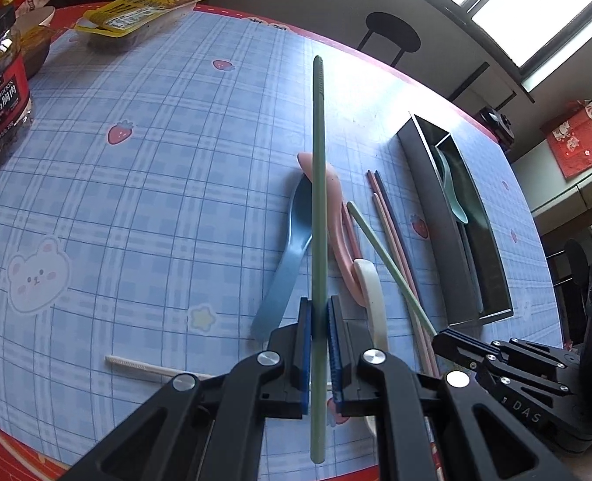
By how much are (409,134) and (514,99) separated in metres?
1.639

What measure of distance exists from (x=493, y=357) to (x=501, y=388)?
33 millimetres

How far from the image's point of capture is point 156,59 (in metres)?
0.241

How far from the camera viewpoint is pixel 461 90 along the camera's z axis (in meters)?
1.151

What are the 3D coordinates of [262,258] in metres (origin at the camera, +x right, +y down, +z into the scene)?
(-0.025, 0.013, 0.199)

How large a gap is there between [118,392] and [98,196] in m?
0.141

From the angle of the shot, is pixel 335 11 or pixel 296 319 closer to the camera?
pixel 296 319

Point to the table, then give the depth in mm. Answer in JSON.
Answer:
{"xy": [151, 204], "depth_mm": 181}

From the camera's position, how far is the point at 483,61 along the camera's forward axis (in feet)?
3.102

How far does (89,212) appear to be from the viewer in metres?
0.159

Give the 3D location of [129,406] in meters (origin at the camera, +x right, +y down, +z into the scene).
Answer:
(-0.108, 0.103, 0.122)

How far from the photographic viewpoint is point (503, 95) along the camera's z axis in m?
1.109

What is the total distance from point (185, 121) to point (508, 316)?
0.401m

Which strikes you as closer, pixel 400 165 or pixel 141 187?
pixel 141 187

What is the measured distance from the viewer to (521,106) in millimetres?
1133

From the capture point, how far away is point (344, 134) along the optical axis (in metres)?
0.298

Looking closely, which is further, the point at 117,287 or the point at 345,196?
the point at 345,196

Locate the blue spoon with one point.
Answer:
(287, 248)

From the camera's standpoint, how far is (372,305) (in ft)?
0.627
